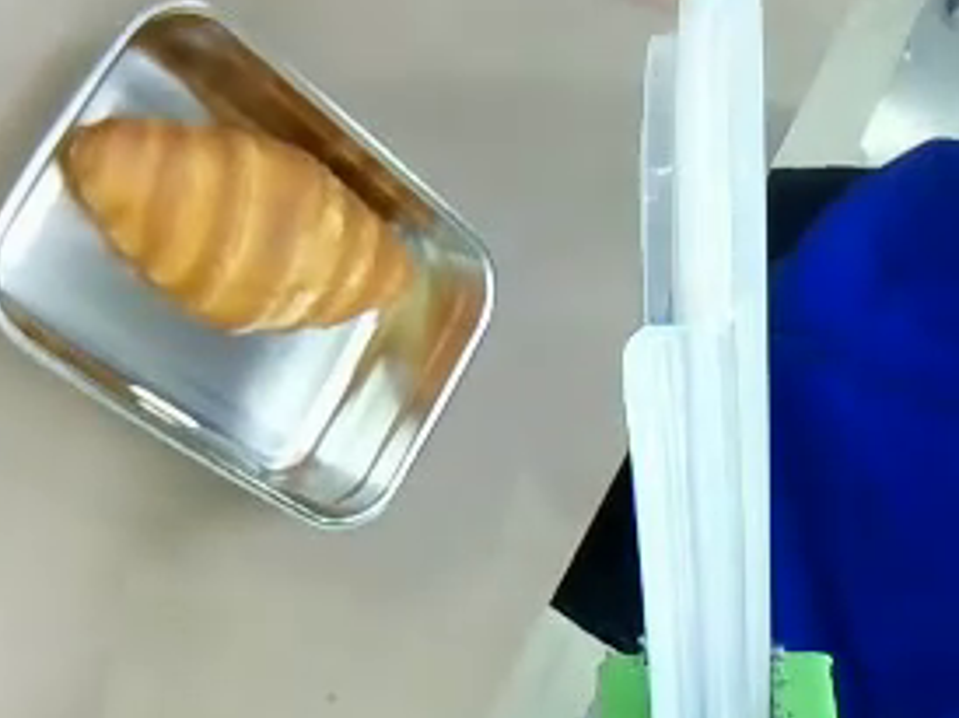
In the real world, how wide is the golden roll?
~74 millimeters.
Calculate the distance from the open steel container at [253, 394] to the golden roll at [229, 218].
~90 millimeters.
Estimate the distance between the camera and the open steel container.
~486 millimeters.
